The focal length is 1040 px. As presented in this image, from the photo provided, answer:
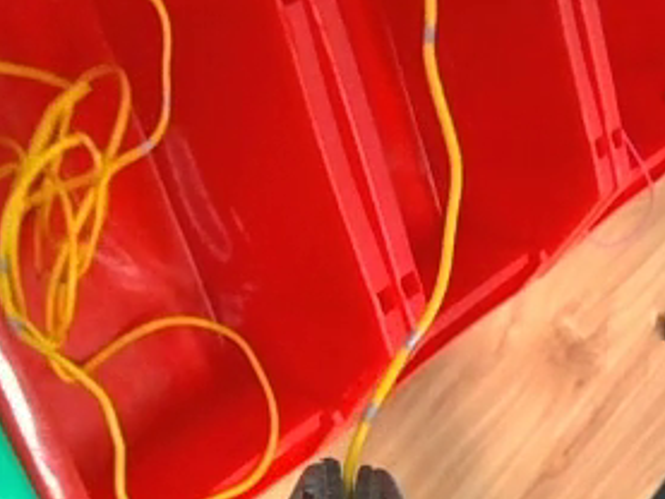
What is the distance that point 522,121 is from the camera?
38.5 centimetres

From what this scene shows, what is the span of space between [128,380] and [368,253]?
9.1 cm

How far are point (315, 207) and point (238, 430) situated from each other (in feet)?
0.26

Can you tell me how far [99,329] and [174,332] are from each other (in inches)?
1.08

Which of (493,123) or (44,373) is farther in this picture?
(493,123)

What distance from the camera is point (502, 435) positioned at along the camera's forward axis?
0.47m

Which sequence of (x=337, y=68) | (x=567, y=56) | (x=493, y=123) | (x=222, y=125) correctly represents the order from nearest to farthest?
1. (x=337, y=68)
2. (x=222, y=125)
3. (x=567, y=56)
4. (x=493, y=123)

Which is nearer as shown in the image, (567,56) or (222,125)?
(222,125)

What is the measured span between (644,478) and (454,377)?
7.00 inches

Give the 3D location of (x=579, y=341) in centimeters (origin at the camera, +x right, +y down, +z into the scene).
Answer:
(12.2, 4.6, 50.9)

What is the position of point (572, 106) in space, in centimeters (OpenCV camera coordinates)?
(8.4, -4.9, 37.0)

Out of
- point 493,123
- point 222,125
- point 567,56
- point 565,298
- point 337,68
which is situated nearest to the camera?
point 337,68

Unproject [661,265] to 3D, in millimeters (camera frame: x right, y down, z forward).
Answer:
(179, 9, 564)

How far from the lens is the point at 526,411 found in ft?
1.57

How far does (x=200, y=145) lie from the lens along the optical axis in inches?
12.37

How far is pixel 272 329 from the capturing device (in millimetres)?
330

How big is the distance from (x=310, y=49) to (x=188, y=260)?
0.308 ft

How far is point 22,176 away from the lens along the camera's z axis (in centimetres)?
29.4

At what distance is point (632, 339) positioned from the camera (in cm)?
54.4

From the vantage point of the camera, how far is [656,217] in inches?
21.96

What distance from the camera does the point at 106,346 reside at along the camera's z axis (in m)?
0.32

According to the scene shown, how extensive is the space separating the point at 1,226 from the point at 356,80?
0.11 m

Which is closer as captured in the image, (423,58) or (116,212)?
(116,212)
